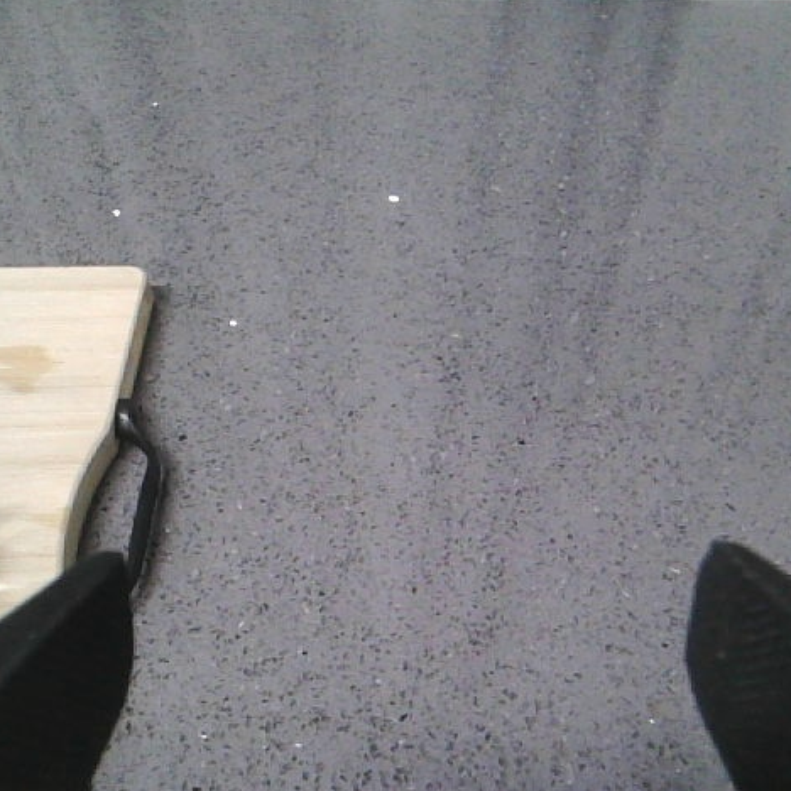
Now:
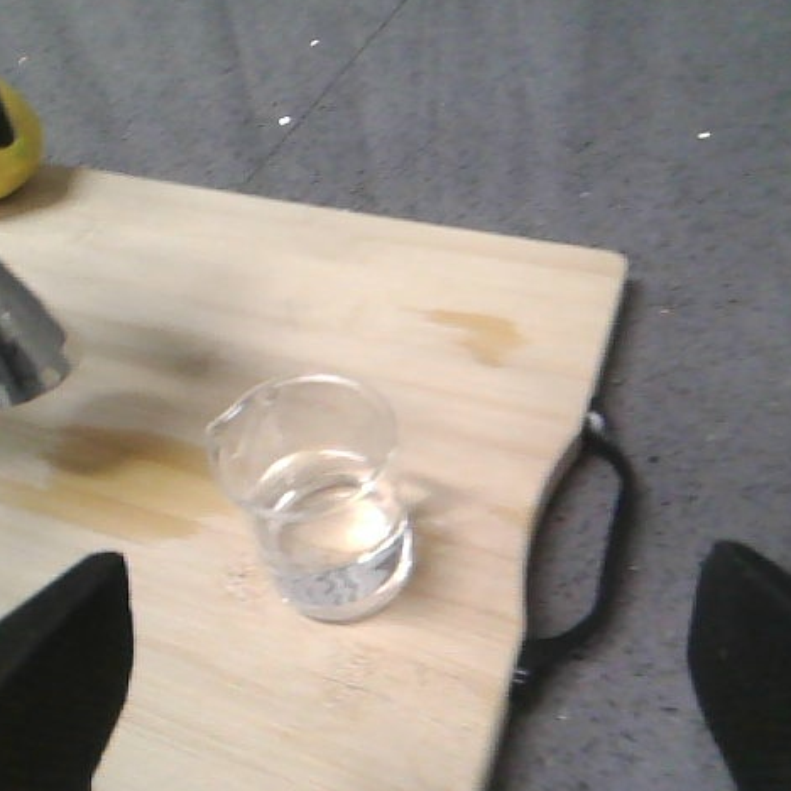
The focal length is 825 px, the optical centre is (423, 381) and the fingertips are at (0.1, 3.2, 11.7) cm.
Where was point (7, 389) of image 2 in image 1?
out of view
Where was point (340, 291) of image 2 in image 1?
out of view
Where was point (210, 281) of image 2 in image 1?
out of view
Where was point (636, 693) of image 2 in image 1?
[169, 626]
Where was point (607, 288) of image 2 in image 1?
[130, 299]
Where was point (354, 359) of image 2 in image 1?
out of view
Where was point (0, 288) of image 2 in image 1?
out of view
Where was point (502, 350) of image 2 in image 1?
[35, 376]
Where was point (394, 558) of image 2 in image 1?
out of view
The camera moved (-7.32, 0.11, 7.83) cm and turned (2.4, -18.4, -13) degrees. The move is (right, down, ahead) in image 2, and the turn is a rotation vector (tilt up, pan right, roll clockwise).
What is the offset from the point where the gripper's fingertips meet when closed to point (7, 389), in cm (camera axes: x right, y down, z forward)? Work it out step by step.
Same point in image 1: out of view, so can't triangulate
Depth ≈ 25.5 cm
Right of the camera ≈ -12.7 cm
Down from the camera ≈ 0.3 cm
Offset = (right, down, depth) - fingertips = (-12.7, 0.3, 25.5) - (0.1, 3.2, 11.7) = (-12.8, -2.9, 13.8) cm
Is that point where the fingertips would close? no
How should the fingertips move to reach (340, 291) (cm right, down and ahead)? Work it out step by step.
Same point in image 1: out of view, so can't triangulate
Depth ≈ 34.7 cm
Right of the camera = (x - centre x) * depth / focal length = (340 - 423) * 34.7 / 825 = -3.5 cm
Down from the camera = (y - centre y) * depth / focal length = (291 - 381) * 34.7 / 825 = -3.8 cm
Offset = (right, down, depth) - fingertips = (-3.5, -3.8, 34.7) - (0.1, 3.2, 11.7) = (-3.6, -7.0, 23.0) cm
Is that point where the fingertips would close? no
